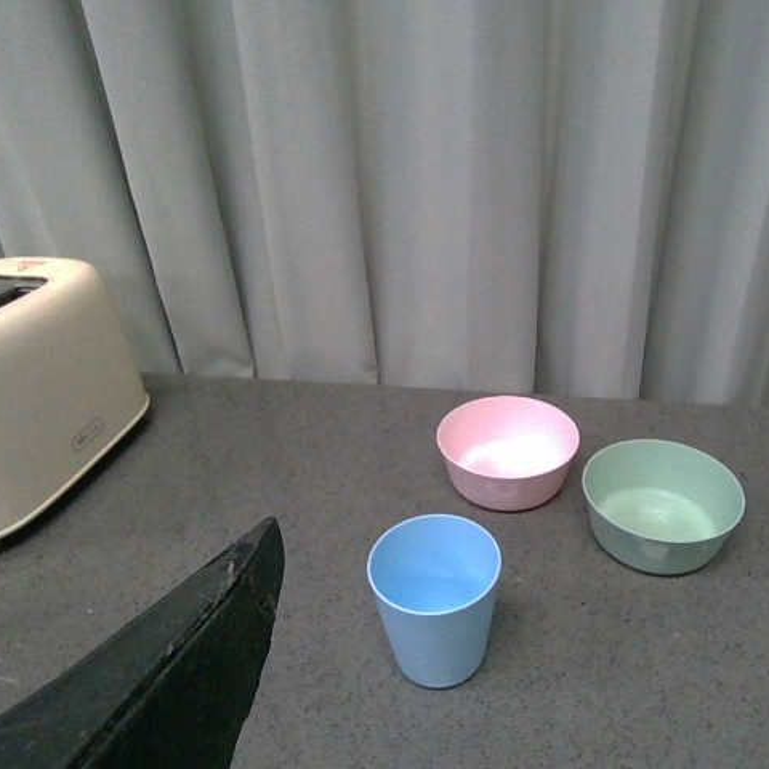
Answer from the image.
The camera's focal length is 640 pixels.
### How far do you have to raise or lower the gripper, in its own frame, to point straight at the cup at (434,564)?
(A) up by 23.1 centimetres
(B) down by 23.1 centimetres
B

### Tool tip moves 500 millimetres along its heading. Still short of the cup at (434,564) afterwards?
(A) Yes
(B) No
B

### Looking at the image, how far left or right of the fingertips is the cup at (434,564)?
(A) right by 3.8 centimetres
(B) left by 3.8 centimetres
B

